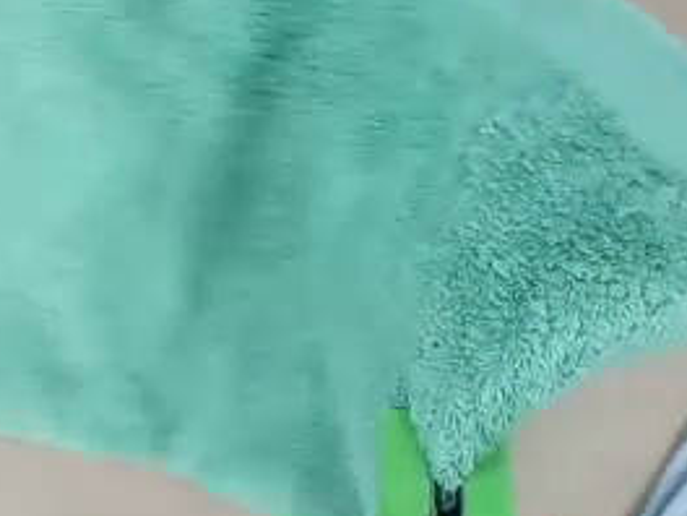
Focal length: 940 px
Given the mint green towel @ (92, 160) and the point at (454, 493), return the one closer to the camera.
The point at (454, 493).
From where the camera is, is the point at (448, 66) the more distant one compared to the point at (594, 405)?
No.
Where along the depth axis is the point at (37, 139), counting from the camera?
Approx. 0.210m.
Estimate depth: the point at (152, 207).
Approx. 0.221m.
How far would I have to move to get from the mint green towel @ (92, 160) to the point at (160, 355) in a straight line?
Approx. 0.058m.
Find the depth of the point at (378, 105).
Approx. 0.228m.
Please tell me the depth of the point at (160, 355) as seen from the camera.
Approx. 0.245m.
